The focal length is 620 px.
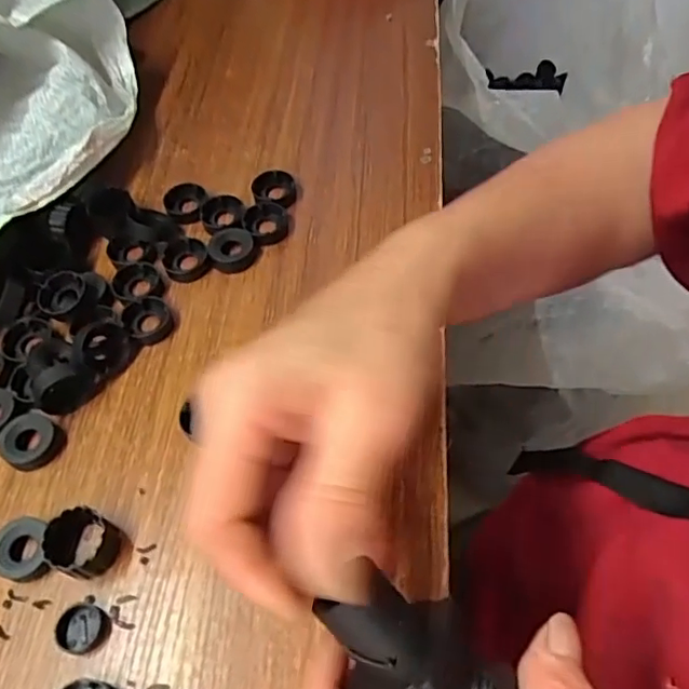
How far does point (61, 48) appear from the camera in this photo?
0.437 meters

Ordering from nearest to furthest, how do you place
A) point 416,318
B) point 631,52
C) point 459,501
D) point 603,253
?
point 416,318 < point 603,253 < point 631,52 < point 459,501

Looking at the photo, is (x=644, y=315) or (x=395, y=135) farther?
(x=644, y=315)

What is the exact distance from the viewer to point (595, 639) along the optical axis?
350 millimetres

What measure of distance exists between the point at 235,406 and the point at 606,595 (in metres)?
0.276

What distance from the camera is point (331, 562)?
0.177 meters

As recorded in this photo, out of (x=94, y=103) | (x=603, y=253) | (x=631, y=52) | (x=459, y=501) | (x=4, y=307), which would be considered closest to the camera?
(x=603, y=253)

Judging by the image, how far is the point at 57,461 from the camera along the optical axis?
34.4 centimetres

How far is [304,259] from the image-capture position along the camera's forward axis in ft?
1.350

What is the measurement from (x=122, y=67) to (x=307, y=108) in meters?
0.146

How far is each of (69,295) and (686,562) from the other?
38.9 cm

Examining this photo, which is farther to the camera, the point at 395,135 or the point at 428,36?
the point at 428,36

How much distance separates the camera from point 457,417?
2.621 feet

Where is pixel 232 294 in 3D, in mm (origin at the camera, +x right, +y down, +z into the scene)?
(-72, -32, 400)

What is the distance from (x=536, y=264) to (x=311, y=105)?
27.9 cm

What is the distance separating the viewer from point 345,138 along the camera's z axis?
1.557 ft

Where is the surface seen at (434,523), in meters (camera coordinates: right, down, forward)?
(0.045, 0.090, 0.313)

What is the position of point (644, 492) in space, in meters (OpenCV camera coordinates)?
(0.182, 0.090, 0.377)

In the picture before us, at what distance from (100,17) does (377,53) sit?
0.221 metres

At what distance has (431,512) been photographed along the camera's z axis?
316mm

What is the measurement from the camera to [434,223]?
259mm

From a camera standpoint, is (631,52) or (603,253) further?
(631,52)

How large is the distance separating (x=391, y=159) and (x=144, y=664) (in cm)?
35.5
